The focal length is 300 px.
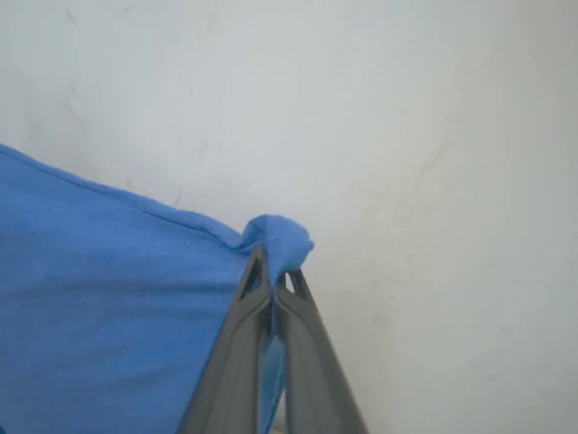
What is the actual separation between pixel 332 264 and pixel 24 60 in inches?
17.33

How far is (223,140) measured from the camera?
0.325 meters

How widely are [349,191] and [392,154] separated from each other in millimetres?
53

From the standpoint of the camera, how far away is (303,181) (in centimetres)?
32.2

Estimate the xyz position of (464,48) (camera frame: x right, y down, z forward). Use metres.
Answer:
(0.142, -0.136, 0.253)

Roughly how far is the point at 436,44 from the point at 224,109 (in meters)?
0.198

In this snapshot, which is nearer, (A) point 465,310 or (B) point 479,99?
(B) point 479,99

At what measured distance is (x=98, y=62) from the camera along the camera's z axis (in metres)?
0.323

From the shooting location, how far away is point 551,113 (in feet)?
0.843

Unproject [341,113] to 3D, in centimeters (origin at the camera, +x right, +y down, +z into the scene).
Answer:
(4.9, -9.7, 29.0)

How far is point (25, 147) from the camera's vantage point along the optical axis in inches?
15.31

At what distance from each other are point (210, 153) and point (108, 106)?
0.133 meters

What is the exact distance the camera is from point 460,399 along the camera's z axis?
379 mm

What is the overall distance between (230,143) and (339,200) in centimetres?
13.2

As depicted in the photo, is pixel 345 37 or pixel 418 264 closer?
pixel 345 37

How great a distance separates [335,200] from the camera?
1.056 feet

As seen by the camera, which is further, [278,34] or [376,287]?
[376,287]

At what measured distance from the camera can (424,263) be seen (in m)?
0.325

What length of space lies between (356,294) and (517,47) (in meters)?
0.272

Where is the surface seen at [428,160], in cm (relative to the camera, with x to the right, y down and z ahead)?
(13.2, -5.3, 29.0)

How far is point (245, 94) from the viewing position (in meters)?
0.301
